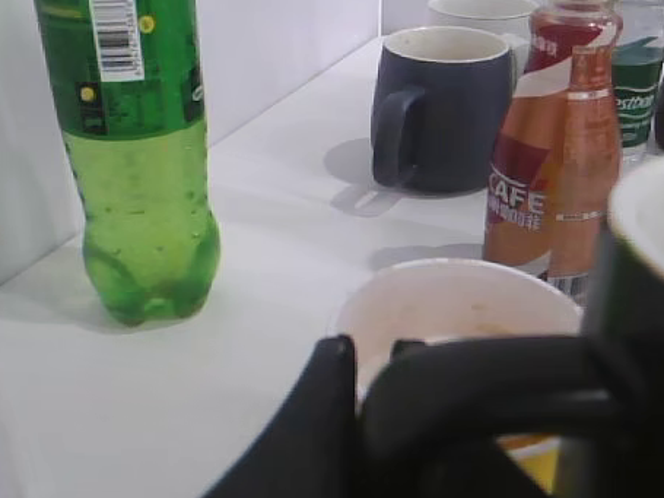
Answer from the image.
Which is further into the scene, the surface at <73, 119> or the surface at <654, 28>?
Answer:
the surface at <654, 28>
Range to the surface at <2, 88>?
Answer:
341 mm
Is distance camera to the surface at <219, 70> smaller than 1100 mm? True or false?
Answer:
true
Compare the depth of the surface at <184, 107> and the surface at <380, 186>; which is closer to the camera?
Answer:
the surface at <184, 107>
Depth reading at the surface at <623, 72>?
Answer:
408 mm
